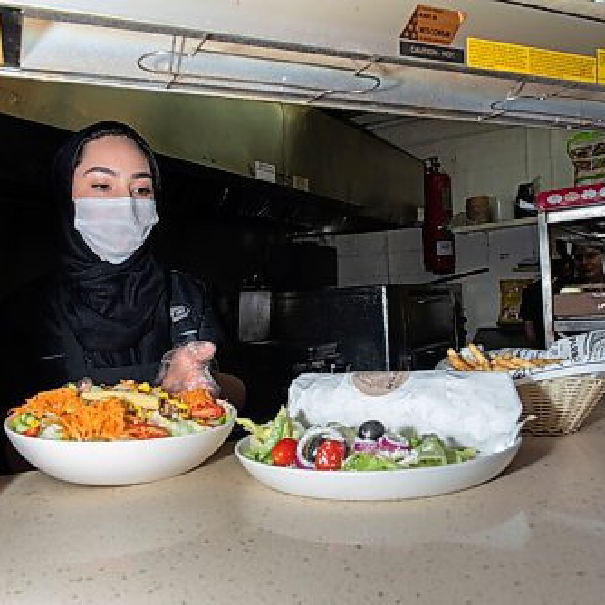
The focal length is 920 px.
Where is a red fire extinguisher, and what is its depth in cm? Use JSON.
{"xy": [437, 221], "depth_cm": 415.7}
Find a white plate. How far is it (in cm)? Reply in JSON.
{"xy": [377, 479], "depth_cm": 97.8}
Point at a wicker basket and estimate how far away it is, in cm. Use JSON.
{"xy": [562, 403], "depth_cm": 122.6}
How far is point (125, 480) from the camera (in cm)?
107.5
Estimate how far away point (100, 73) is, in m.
1.27
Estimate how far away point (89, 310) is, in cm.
167.0
